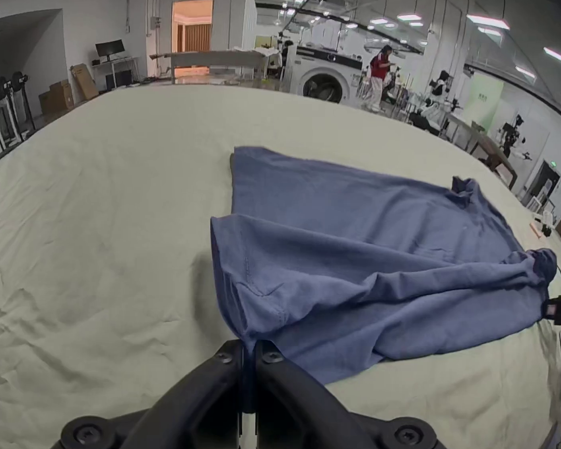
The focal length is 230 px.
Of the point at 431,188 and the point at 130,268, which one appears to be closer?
the point at 130,268

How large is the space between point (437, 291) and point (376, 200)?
142 mm

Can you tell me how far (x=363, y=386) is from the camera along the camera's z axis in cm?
12.5

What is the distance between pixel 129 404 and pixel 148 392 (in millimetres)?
16

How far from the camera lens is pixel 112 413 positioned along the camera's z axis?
74 mm

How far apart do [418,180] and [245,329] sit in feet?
1.285

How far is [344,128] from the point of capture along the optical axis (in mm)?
536

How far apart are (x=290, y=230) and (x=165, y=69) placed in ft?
24.149

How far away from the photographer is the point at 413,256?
21.8cm

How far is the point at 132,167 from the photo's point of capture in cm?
25.2

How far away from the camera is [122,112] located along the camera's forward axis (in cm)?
43.9

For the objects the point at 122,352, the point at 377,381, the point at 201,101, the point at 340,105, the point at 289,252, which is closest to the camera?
the point at 122,352

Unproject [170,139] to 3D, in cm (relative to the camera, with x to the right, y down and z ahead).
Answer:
(-17.8, -14.6, 32.8)

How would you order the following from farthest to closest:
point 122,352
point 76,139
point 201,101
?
point 201,101 → point 76,139 → point 122,352

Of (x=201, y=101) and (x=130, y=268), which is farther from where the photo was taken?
(x=201, y=101)

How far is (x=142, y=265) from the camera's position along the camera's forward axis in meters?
0.155

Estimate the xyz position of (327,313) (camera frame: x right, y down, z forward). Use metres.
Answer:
(0.037, 0.068, 0.163)

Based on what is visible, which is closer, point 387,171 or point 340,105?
point 387,171

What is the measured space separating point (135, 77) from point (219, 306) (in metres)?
6.708

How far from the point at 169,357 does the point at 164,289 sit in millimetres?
51

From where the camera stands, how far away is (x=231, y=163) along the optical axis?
0.939 feet

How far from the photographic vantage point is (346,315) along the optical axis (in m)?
0.167

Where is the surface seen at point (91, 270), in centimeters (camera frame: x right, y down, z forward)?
(-15.4, 3.5, 13.7)
